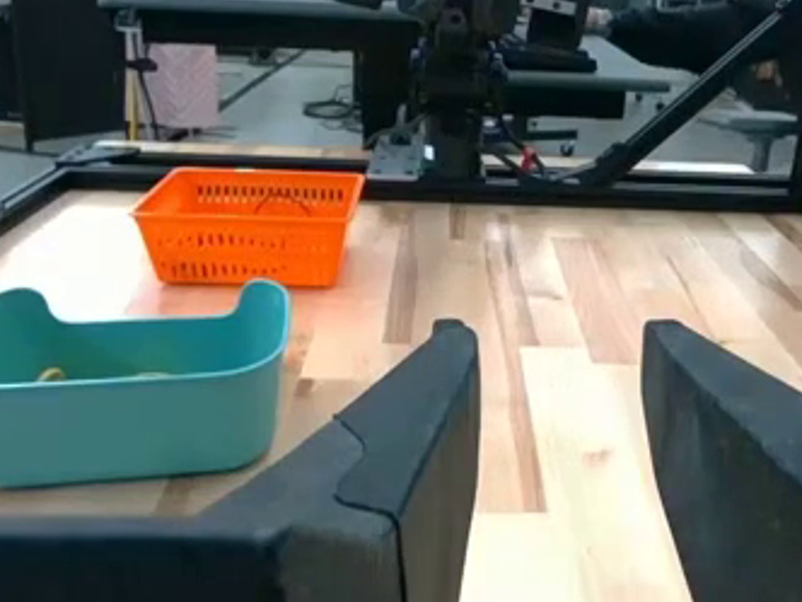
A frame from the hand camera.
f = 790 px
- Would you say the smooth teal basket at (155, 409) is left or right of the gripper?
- That's left.
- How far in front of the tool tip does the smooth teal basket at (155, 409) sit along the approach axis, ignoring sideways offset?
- Around 188 mm forward.
